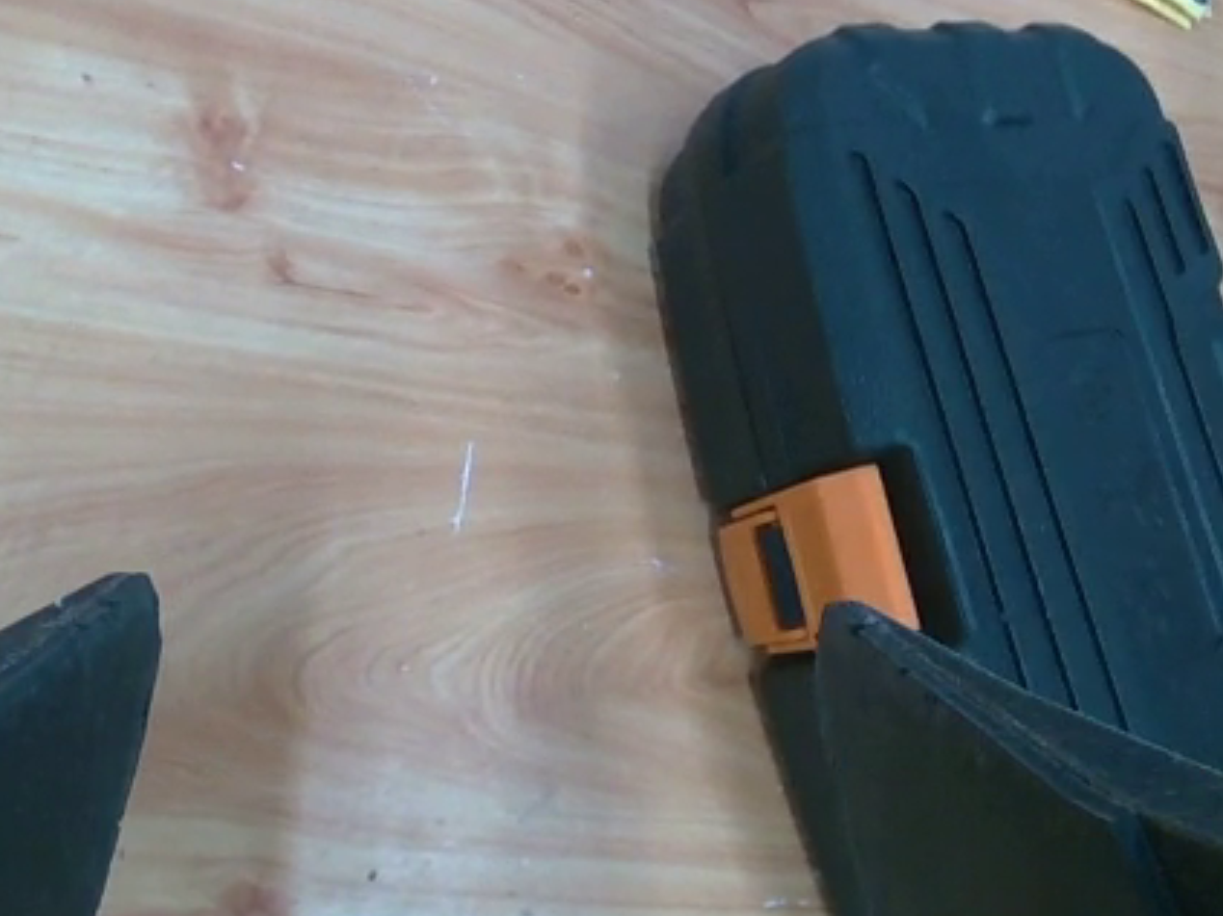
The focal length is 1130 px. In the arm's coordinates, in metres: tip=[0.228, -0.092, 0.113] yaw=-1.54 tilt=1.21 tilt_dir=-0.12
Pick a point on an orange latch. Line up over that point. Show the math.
Orange latch: pixel (808, 547)
Spot straight below the gripper: (301, 695)
Offset right in the picture: about 0.101 m
Offset up in the picture: about 0.035 m
Picture right, in the arm's axes = (cos(yaw), sin(yaw)) = (cos(-1.54), sin(-1.54)) = (0.031, -1.000)
Picture up, in the arm's axes = (-sin(yaw), cos(yaw)) = (1.000, 0.031)
Move = offset right * picture right + offset up * picture up = 0.101 * (0.031, -1.000) + 0.035 * (1.000, 0.031) = (0.038, -0.100) m
Target = tip + move = (0.228, -0.092) + (0.038, -0.100) = (0.266, -0.192) m
Distance to move = sqrt(0.038^2 + (-0.100)^2) = 0.107 m
Lined up to begin with (within 0.02 m)? 0.107 >= 0.02, so no
